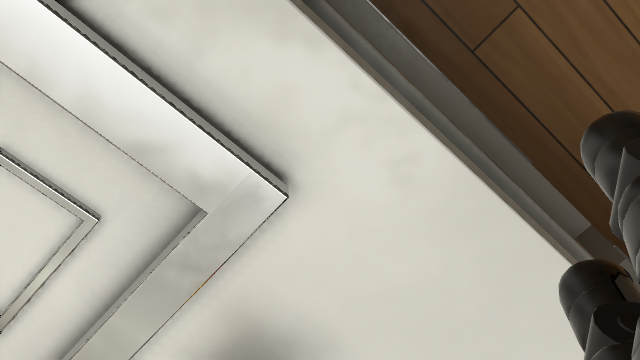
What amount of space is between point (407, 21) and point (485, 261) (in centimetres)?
93.2

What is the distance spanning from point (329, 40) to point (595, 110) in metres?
1.205

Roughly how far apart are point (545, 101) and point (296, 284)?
1109 millimetres

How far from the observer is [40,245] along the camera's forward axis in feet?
1.219

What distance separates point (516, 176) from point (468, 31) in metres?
0.445

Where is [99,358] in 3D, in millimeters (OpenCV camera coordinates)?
(-139, 113, 385)

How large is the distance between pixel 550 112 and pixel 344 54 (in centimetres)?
114.2

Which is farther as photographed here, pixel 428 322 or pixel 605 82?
pixel 605 82

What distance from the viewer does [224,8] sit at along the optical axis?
32.3cm

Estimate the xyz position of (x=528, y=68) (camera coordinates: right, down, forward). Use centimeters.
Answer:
(45.0, -24.1, 131.5)

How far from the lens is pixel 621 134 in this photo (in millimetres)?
119

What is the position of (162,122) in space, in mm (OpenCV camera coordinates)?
(-84, -31, 325)

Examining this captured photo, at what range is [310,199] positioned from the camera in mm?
374

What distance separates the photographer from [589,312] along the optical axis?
5.12 inches

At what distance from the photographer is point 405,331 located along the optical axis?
16.62 inches

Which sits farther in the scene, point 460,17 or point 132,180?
point 460,17

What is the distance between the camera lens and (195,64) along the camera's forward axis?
1.096 feet

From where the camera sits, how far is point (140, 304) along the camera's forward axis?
371mm

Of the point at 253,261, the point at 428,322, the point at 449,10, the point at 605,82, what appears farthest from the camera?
the point at 605,82

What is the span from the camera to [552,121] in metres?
1.372

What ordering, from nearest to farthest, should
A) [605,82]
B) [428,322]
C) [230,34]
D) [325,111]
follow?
[230,34]
[325,111]
[428,322]
[605,82]

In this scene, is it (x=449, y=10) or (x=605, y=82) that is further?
(x=605, y=82)

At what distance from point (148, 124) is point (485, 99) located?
1.118 m
